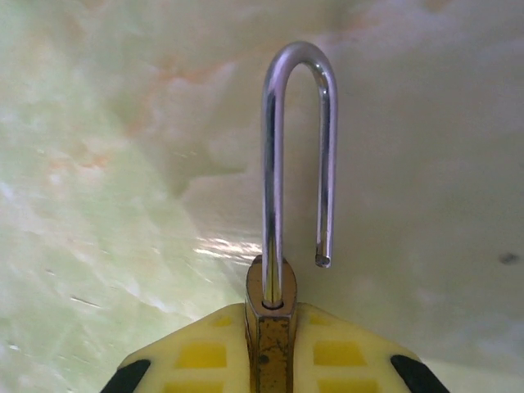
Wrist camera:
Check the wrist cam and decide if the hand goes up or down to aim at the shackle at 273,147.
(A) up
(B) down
(A) up
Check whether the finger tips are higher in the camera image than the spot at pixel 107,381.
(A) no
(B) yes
(B) yes
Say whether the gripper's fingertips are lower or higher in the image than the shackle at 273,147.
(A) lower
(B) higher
(A) lower
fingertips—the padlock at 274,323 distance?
0.019 metres
